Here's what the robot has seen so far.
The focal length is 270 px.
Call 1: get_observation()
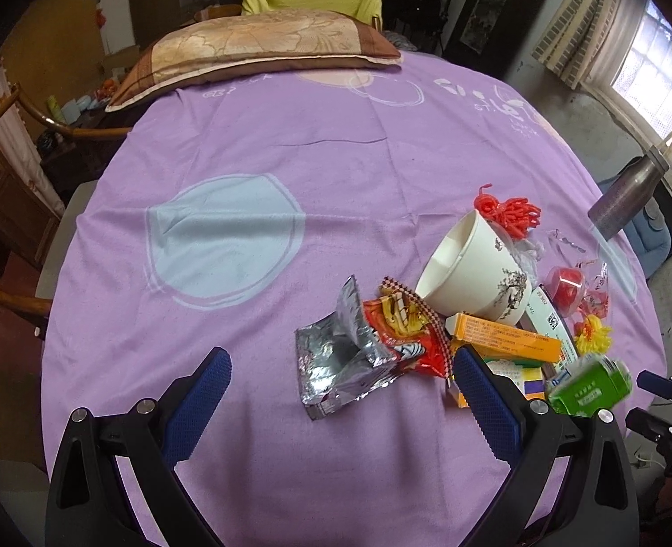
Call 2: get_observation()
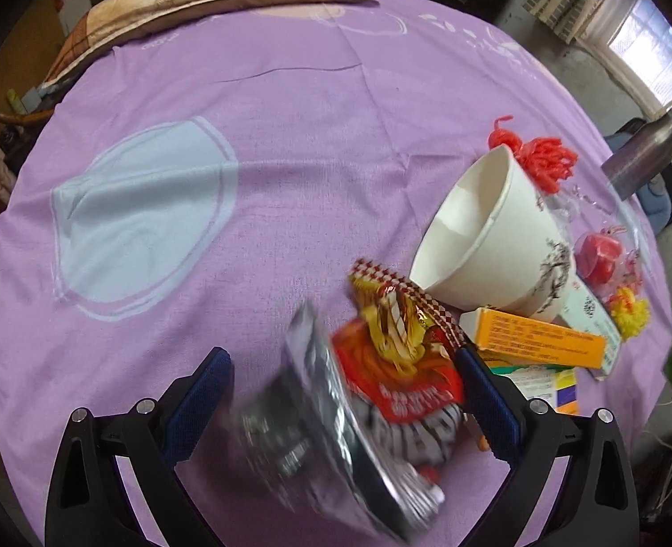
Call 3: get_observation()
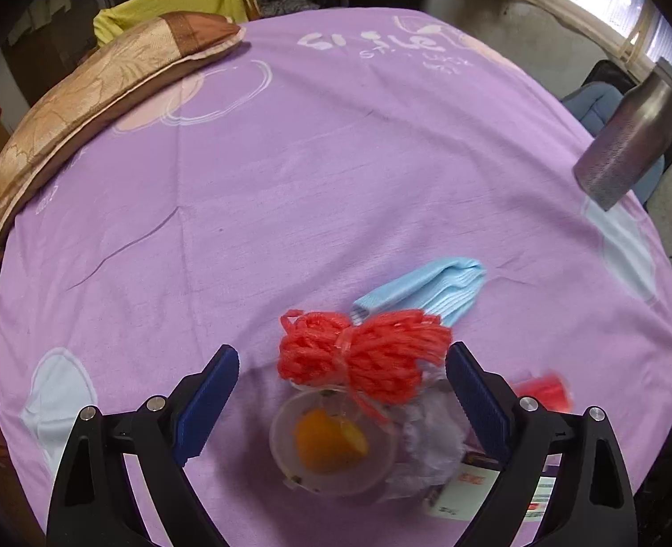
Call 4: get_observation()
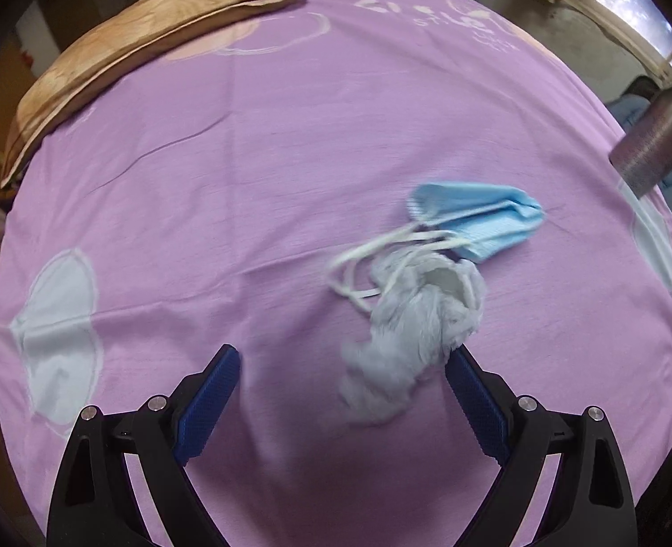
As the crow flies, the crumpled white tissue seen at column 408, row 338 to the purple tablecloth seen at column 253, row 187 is 12.0 centimetres.
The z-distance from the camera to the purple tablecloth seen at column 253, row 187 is 15.3 centimetres.
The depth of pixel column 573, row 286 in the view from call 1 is 20.0 centimetres.
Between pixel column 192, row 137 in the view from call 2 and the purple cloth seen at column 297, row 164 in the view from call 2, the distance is 8.5 centimetres.
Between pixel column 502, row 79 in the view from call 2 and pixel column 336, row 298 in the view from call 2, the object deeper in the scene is pixel column 502, row 79 in the view from call 2.
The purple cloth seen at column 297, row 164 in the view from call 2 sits 15.2 centimetres from the camera.
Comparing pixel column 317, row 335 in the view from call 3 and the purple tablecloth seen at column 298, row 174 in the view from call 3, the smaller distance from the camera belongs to pixel column 317, row 335 in the view from call 3.
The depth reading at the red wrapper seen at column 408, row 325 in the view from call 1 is 17.8 centimetres.
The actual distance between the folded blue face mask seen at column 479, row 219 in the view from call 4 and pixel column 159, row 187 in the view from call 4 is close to 20.2 centimetres.
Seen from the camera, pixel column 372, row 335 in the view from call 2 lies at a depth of 10.7 centimetres.
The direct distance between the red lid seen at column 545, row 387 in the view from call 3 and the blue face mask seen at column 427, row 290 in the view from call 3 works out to 8.8 centimetres.
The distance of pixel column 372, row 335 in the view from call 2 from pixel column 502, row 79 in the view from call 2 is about 41.8 centimetres.
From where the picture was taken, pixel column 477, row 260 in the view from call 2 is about 10.2 centimetres away.
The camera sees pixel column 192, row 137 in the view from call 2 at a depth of 15.7 centimetres.
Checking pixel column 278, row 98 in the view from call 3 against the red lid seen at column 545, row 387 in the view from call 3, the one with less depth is the red lid seen at column 545, row 387 in the view from call 3.
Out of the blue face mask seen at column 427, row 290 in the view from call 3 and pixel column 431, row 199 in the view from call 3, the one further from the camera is pixel column 431, row 199 in the view from call 3.
